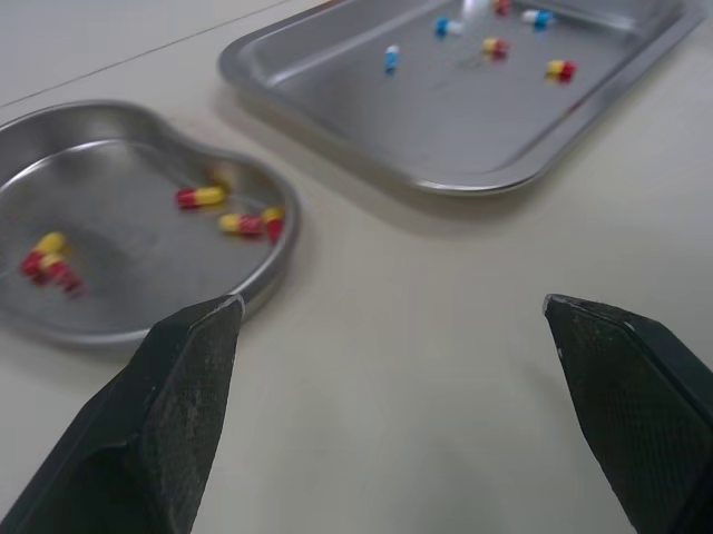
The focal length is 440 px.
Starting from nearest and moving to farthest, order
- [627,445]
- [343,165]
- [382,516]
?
[627,445] < [382,516] < [343,165]

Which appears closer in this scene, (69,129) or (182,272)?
(182,272)

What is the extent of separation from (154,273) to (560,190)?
0.19 metres

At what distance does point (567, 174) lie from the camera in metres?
0.22

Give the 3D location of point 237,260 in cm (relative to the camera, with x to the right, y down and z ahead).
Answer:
(-4.9, -0.3, 17.8)

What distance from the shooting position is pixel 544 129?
0.24 m

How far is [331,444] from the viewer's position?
0.442 ft

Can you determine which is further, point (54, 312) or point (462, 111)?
point (462, 111)

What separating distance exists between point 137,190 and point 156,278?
0.06m

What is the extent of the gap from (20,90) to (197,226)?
0.681ft

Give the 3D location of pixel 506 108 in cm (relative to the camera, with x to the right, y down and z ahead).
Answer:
(8.8, -9.5, 26.1)

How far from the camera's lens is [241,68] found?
261 mm

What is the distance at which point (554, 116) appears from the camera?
253mm

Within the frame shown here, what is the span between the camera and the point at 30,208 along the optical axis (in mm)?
203

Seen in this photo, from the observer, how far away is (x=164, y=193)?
20.7 centimetres

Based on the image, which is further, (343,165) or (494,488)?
(343,165)

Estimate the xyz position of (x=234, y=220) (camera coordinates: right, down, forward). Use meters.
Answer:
(-0.053, -0.020, 0.188)

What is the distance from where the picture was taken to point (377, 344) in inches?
6.18

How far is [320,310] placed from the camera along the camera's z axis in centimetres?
16.6

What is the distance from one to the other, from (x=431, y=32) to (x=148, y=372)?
0.34 m

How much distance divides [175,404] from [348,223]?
138mm

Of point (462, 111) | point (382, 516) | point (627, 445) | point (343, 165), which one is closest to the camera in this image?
point (627, 445)

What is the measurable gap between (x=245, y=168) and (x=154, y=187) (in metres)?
0.05
